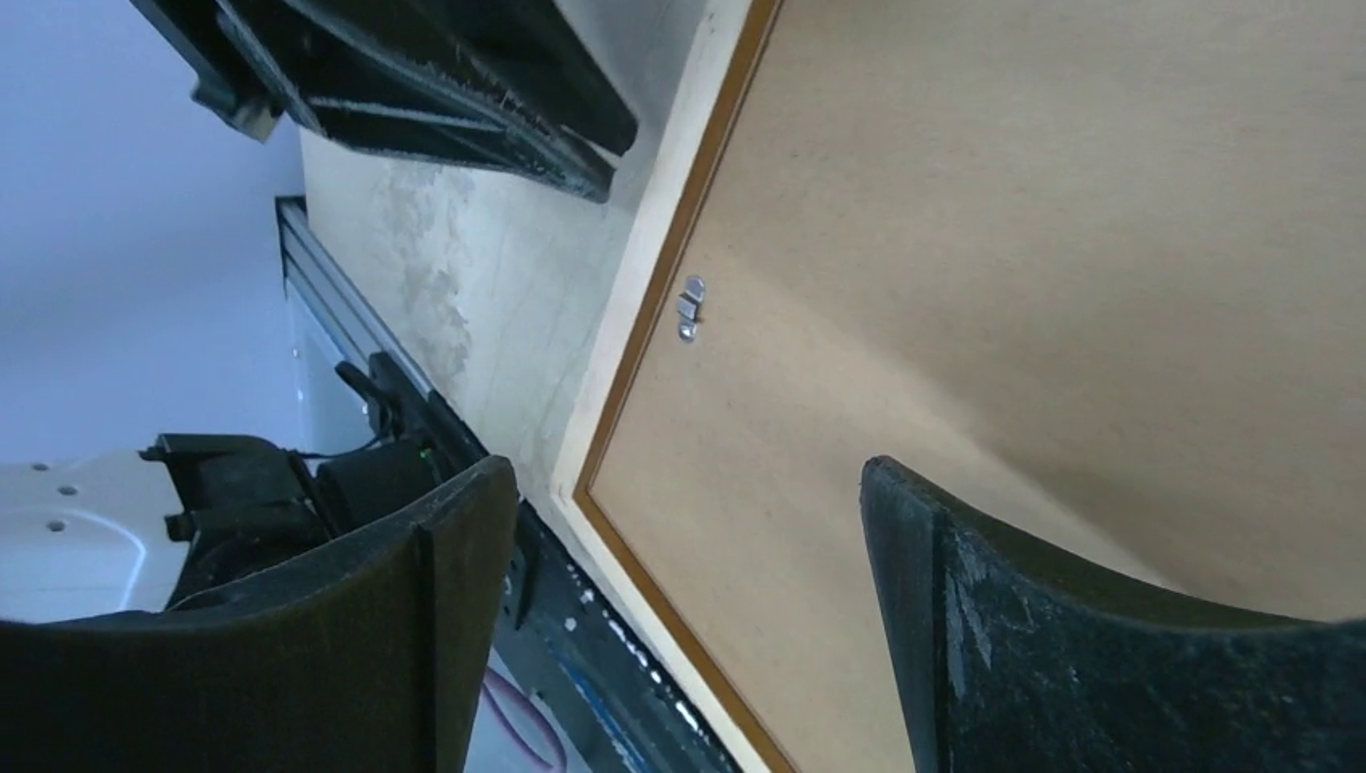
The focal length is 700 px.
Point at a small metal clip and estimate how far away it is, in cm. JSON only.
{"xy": [695, 289], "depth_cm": 22.6}
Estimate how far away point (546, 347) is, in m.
0.31
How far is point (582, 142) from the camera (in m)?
0.19
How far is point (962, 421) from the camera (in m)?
0.17
